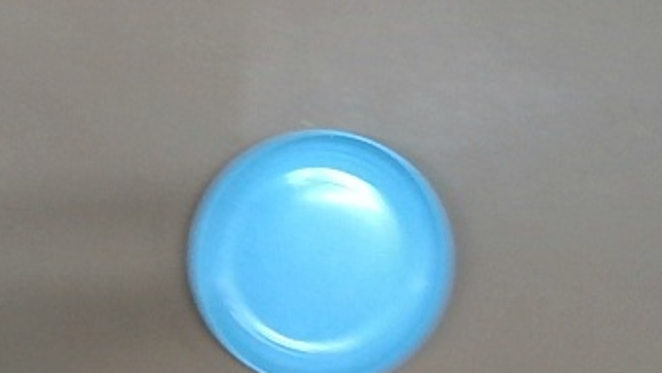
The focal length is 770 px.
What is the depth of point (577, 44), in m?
0.610
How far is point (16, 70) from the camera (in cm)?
59.5
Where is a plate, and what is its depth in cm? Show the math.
Pixel: (320, 236)
Opposite edges: (188, 258), (453, 258)
Span in pixels = 453 - 188 = 265 px
Real span ≈ 20.2 cm
Depth = focal length * real span / span in pixels = 770 * 20.2 / 265 = 58.7 cm
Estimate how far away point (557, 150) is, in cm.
61.2
